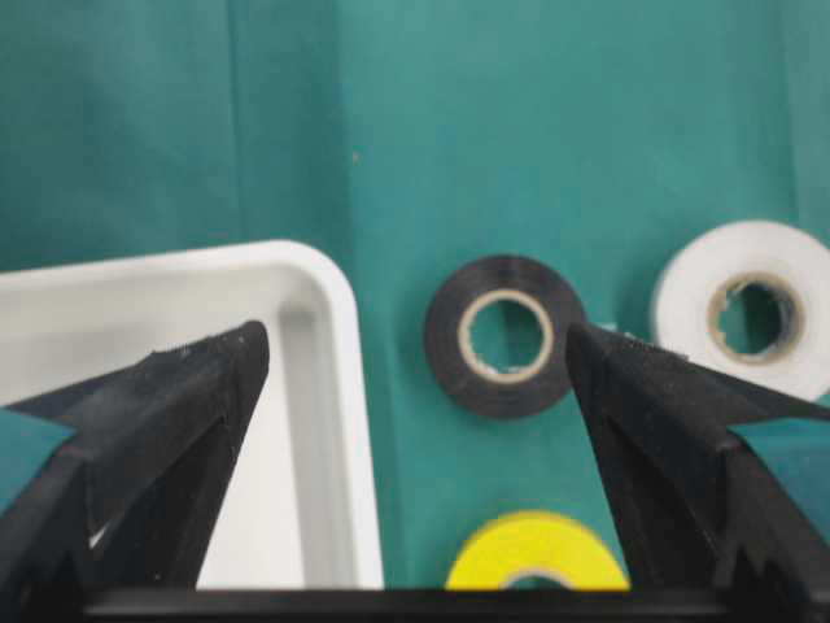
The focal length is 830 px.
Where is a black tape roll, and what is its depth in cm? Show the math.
Location: (488, 279)
Edges: (484, 414), (518, 258)
Size in the image = sqrt((518 - 484)^2 + (414 - 258)^2) = 160 px
Actual size ≈ 6.4 cm
Distance from the camera = focal length * actual size / size in the image = 830 * 6.4 / 160 = 33.2 cm
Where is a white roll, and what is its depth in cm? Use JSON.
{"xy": [768, 253], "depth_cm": 32.0}
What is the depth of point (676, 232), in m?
0.341
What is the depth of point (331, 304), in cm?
33.0
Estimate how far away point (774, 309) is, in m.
0.335
